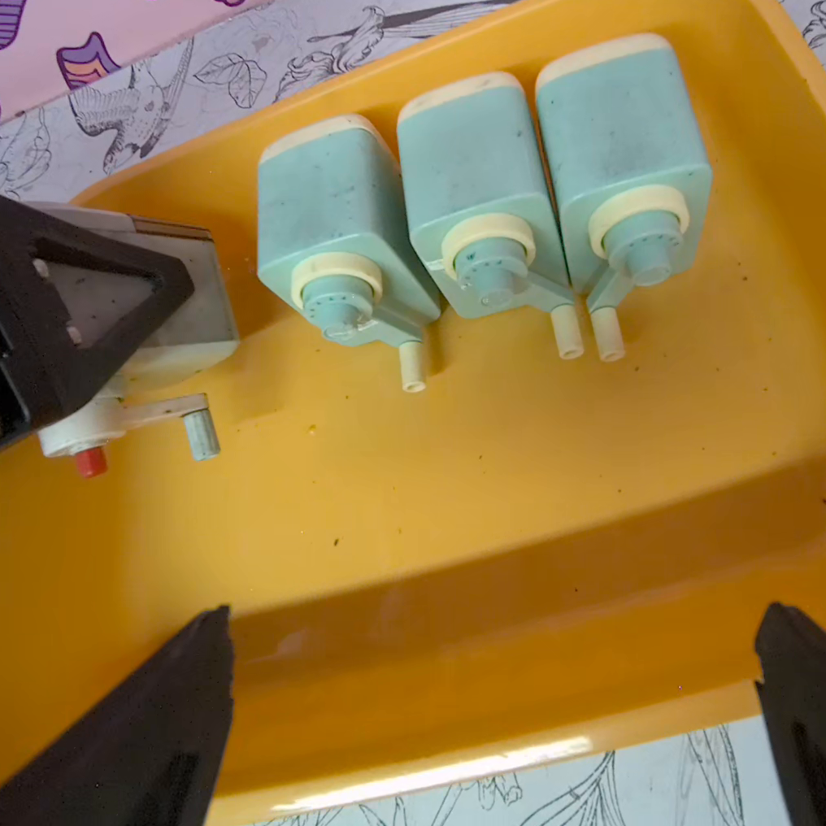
Within 5 cm, is the end effector aimed at the yellow tray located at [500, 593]?
=> no
Within 3 cm, is the end effector aimed at the mint-collared sharpener located at [614, 105]?
=> no
how much further does the gripper need to advance to be level with the mint-collared sharpener located at [614, 105]
Answer in centimetres. A rough figure will do.
=> roughly 15 cm
